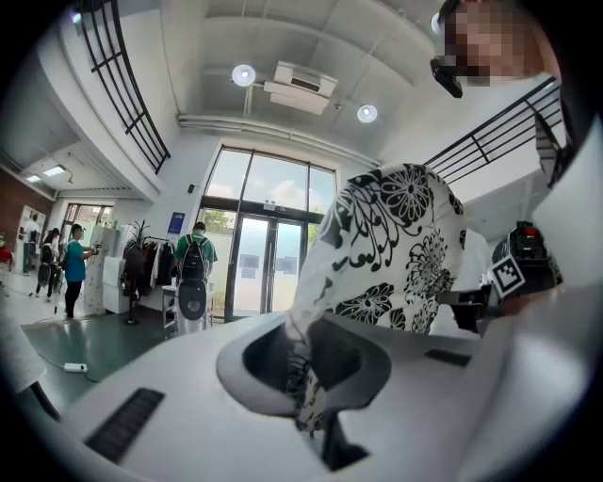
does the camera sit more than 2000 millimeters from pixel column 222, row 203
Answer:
yes
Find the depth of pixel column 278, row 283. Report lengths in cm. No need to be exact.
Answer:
289 centimeters
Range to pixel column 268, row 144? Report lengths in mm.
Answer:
3210 millimeters
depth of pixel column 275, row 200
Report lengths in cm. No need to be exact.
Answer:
327 centimeters
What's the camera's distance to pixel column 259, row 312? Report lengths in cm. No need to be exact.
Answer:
265 centimeters
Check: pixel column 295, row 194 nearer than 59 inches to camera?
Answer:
no
